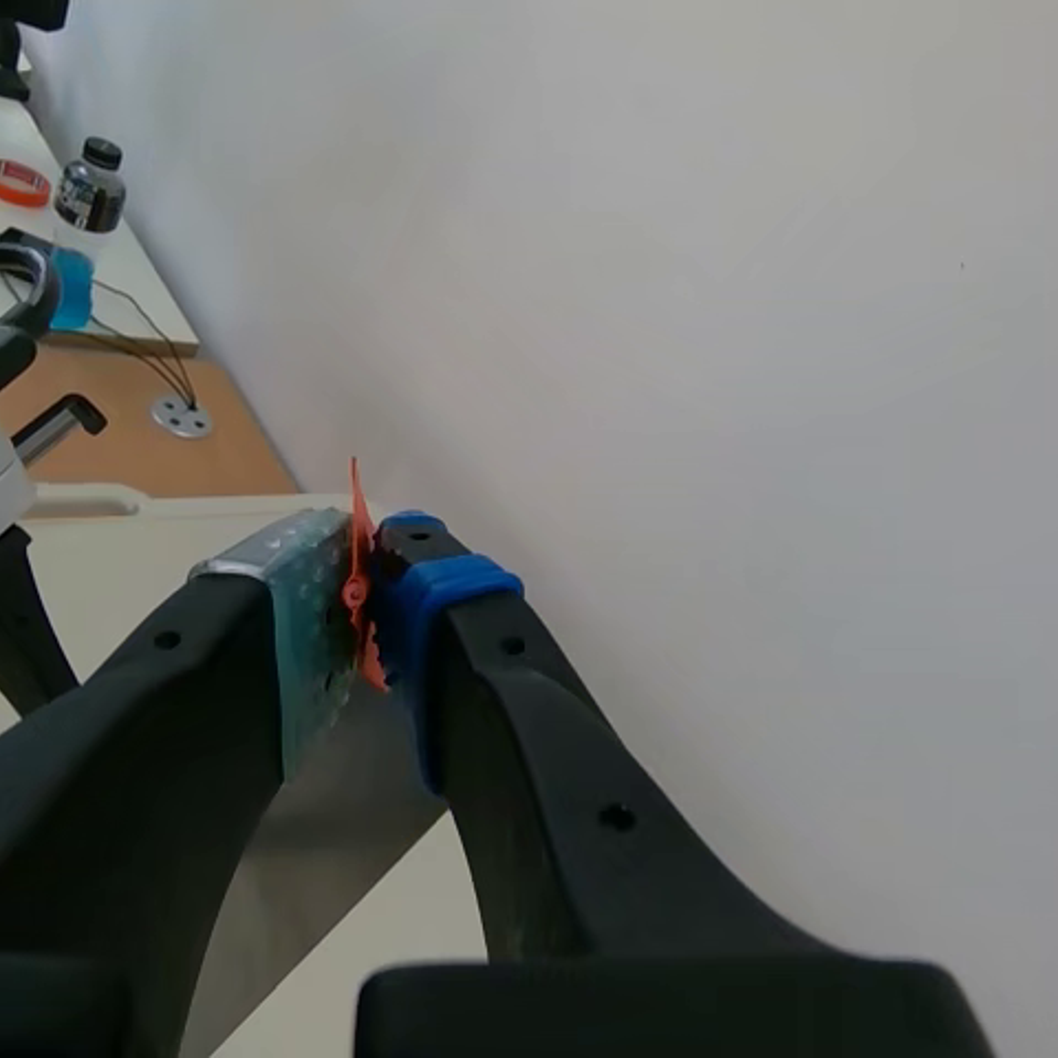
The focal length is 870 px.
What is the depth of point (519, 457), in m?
0.802
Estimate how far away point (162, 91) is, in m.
1.212
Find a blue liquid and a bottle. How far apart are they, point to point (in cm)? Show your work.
Blue liquid: at (80, 263), depth: about 100.0 cm
Bottle: at (91, 192), depth: about 92.4 cm
Gap across the image: about 6.9 cm
Depth gap = 100.0 - 92.4 = 7.6 cm
Distance = sqrt(gap across the image^2 + depth gap^2) = sqrt(6.9^2 + 7.6^2) = 10.3 cm
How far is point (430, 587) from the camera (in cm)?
10.3
